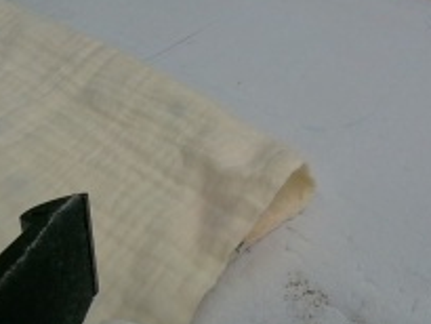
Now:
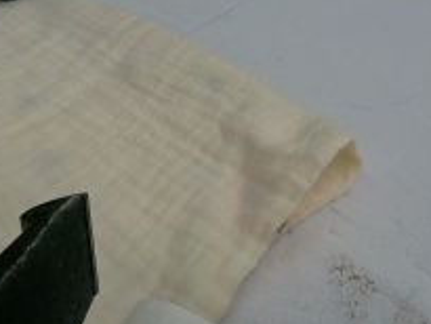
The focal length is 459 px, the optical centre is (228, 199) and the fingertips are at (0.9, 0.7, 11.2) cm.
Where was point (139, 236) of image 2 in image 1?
[102, 259]
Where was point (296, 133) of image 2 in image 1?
[252, 157]
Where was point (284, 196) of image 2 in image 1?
[241, 217]
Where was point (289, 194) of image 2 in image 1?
[245, 215]
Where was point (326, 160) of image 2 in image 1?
[281, 182]
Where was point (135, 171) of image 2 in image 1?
[98, 195]
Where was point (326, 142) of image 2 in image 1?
[281, 164]
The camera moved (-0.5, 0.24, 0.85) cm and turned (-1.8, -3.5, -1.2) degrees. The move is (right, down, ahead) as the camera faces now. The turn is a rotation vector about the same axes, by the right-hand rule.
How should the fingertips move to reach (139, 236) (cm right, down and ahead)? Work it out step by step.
Match in image 1: (102, 259)
Lens distortion: small
Corrected for the turn = (102, 259) rotated by (1.8, 3.5, 1.2) degrees = (131, 241)
Parallax in x = 131 - 139 = -8 px, too small to triangulate
Estimated depth ≈ 18.3 cm
Right of the camera = (x - centre x) × depth / focal length = (139 - 228) × 18.3 / 459 = -3.5 cm
Down from the camera = (y - centre y) × depth / focal length = (236 - 199) × 18.3 / 459 = 1.5 cm
From the fingertips = (right, down, depth) - fingertips = (-3.5, 1.5, 18.3) - (0.9, 0.7, 11.2) = (-4.4, 0.8, 7.1) cm
If I closed now, would that point be between the fingertips? no
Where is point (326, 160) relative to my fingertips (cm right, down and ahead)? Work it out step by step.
Match in image 1: (281, 182)
Lens distortion: small
Corrected for the turn = (281, 182) rotated by (1.8, 3.5, 1.2) degrees = (310, 169)
Parallax in x = 310 - 326 = -16 px
Pixels from centre = 310 - 228 = 82 px
Depth = (focal length × move right - pixels from centre × move ahead) / parallax = (459 × (-0.5) - 82 × 0.85) / (-16) = (-229.5 - 69.7) / (-16) = -299.2 / (-16) = 18.7 cm
Right of the camera = (x - centre x) × depth / focal length = (326 - 228) × 18.7 / 459 = 4.0 cm
Down from the camera = (y - centre y) × depth / focal length = (160 - 199) × 18.7 / 459 = -1.6 cm
From the fingertips = (right, down, depth) - fingertips = (4.0, -1.6, 18.7) - (0.9, 0.7, 11.2) = (3.1, -2.3, 7.5) cm
If I closed now, would that point be between the fingertips? no
